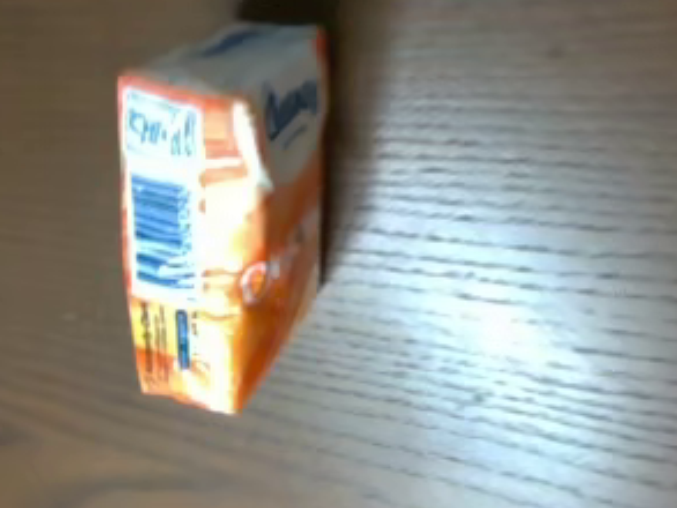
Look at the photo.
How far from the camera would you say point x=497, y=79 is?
From where the picture was taken, point x=497, y=79 is about 16.1 cm away.
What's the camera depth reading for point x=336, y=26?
The range from the camera to point x=336, y=26 is 16.8 cm.
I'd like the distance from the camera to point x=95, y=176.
The picture puts point x=95, y=176 at a depth of 21.0 cm.
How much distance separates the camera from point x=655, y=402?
Point x=655, y=402 appears at a camera distance of 18.5 cm.
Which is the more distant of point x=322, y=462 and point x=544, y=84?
Comparing point x=544, y=84 and point x=322, y=462, the more distant object is point x=322, y=462.
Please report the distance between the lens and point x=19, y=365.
The camera depth at point x=19, y=365 is 25.9 cm.
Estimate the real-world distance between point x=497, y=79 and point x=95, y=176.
Measured point to point, point x=497, y=79 and point x=95, y=176 are 11.5 cm apart.
